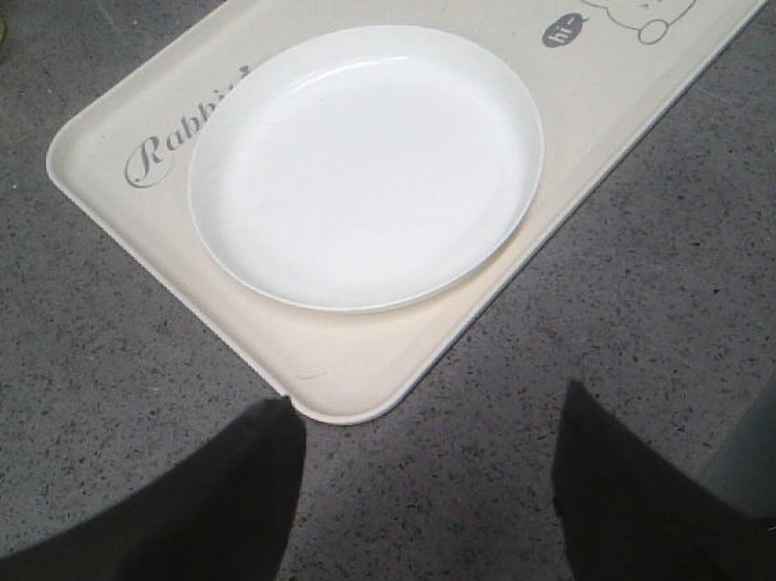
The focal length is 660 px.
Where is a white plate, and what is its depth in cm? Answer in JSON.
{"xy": [369, 165], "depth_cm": 36.2}
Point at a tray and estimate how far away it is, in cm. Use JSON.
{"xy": [604, 67], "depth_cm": 37.7}
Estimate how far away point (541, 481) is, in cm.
27.5
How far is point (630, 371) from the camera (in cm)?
29.4
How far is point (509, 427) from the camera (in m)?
0.288
